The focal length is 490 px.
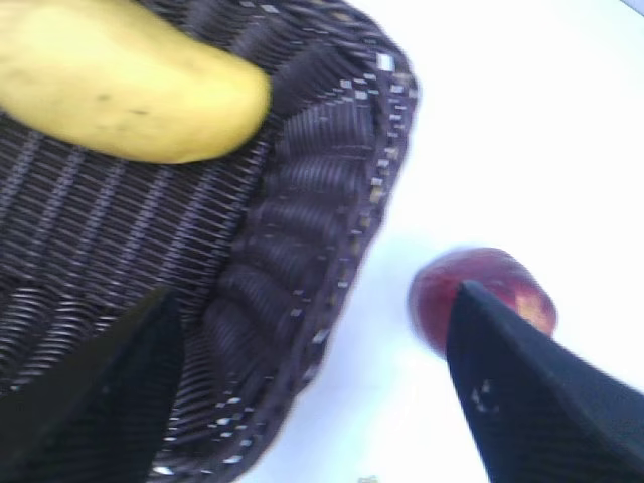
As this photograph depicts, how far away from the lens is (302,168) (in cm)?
23.1

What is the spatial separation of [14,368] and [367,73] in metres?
0.184

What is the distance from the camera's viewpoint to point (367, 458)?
1.029 ft

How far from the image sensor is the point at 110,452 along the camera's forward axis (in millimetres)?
82

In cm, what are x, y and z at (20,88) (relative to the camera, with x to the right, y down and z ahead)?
(-10.9, -4.9, 17.9)

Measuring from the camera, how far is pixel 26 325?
0.224m

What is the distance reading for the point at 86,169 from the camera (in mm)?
244

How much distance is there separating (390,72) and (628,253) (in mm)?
272

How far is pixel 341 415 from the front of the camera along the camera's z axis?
0.305 meters

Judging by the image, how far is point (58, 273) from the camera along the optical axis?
0.808ft

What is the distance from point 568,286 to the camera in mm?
348

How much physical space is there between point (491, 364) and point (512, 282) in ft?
0.547

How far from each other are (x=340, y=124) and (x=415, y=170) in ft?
0.338

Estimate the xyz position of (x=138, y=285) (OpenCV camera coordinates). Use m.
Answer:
(-0.096, 0.032, 0.257)

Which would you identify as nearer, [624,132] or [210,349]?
[210,349]

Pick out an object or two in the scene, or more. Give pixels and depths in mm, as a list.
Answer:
- mango (127,91): 185 mm

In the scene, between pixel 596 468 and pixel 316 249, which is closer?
pixel 596 468

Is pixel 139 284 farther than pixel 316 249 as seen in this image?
Yes
